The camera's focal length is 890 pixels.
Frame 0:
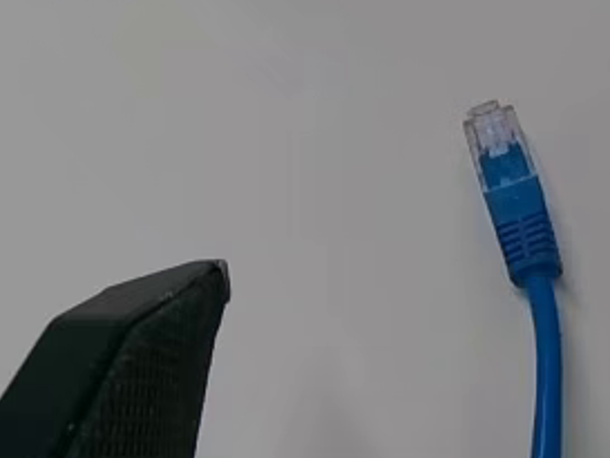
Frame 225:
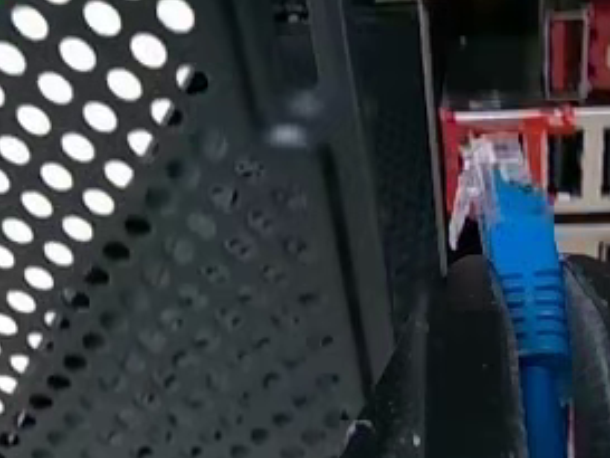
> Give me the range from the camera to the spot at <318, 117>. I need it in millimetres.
Around 136mm
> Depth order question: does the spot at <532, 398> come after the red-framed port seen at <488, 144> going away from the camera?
No
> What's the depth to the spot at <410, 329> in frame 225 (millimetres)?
Around 81mm
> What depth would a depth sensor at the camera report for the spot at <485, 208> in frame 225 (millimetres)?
Around 113mm
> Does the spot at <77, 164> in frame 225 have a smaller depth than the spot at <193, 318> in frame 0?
No
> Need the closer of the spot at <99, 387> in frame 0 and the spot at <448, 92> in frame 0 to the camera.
The spot at <99, 387> in frame 0
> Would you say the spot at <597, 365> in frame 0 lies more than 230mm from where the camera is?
No
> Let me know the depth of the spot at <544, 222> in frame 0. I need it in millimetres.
Around 162mm
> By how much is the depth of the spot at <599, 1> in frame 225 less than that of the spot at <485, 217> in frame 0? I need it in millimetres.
55mm
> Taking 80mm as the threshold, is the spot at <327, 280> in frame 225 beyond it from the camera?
Yes
